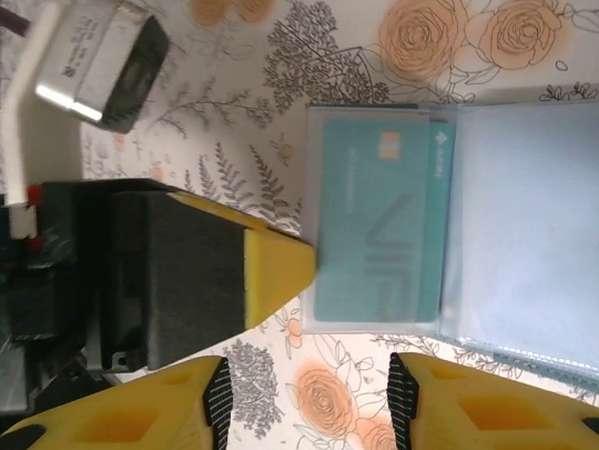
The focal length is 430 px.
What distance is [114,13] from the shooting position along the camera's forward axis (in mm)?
135

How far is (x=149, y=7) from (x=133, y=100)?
7.66 inches

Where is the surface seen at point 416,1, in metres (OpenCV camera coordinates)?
(0.051, -0.098, 0.184)

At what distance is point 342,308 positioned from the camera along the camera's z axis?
0.617 ft

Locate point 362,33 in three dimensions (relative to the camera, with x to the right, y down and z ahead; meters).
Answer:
(0.030, -0.091, 0.202)

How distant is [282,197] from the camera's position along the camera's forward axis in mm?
246

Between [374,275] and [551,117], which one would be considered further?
[374,275]

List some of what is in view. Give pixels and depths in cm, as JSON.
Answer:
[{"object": "teal-looking card", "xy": [374, 220], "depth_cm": 18.1}]

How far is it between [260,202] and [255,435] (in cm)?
15.1

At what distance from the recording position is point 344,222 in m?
0.18

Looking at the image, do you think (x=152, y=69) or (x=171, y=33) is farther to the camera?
(x=171, y=33)

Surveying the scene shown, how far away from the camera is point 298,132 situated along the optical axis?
23.2cm

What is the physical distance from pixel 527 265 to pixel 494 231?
17mm

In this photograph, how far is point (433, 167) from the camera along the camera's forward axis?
17.8cm

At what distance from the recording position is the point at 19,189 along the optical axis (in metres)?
0.13

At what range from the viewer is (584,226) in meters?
0.15

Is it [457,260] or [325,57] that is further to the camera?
[325,57]

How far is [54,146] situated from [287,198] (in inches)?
4.82
